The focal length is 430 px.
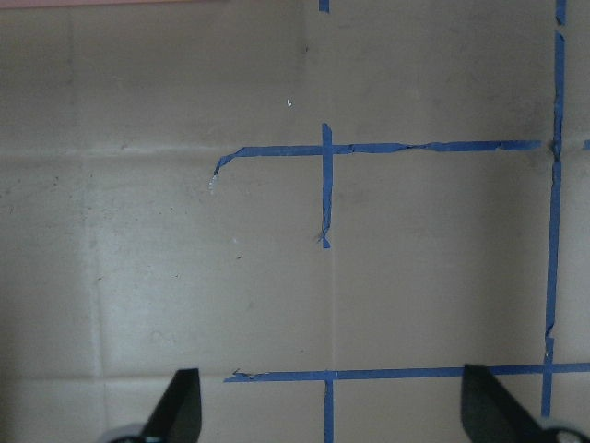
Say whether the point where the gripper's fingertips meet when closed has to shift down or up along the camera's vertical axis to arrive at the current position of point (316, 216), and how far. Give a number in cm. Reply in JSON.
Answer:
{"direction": "up", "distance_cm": 6.2}

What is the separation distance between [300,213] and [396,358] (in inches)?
7.45

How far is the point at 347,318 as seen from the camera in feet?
1.501

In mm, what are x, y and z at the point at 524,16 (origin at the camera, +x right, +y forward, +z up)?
(226, 428, 204)

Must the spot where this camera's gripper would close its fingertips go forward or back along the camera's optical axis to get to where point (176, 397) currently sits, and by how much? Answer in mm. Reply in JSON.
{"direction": "back", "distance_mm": 35}

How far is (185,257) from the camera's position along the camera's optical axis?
448 mm

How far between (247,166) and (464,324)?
11.28 inches

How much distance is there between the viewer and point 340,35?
0.427 meters

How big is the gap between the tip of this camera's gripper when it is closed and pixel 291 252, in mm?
291

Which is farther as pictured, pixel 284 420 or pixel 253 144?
pixel 284 420

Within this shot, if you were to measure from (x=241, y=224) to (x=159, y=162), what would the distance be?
10.6 centimetres

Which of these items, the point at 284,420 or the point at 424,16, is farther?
the point at 284,420

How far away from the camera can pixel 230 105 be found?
433 mm

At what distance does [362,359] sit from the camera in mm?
462

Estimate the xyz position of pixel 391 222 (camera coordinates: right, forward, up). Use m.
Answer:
(0.095, 0.448, -0.004)

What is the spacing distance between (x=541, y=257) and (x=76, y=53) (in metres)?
0.525

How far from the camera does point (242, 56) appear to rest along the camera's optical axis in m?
0.428

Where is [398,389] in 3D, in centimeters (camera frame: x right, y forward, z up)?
(10.7, 46.6, -18.7)

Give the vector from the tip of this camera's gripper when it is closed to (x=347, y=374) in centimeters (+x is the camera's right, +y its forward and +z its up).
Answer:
(4.0, 30.4, -10.9)

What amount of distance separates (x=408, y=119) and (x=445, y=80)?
0.054 meters

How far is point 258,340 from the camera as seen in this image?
0.458 metres

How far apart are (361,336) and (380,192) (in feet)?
0.512

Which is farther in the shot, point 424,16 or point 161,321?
point 161,321

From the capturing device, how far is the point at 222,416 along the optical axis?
0.467 meters

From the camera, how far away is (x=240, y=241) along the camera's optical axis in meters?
0.447
